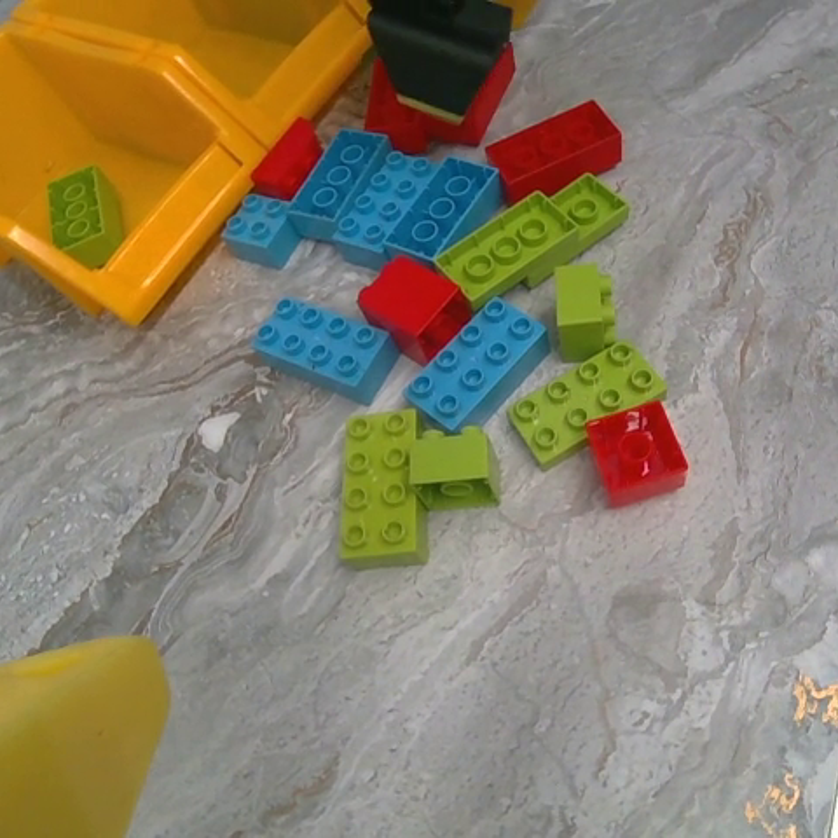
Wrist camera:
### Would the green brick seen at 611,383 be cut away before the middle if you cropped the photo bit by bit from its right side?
yes

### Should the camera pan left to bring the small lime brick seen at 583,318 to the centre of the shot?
no

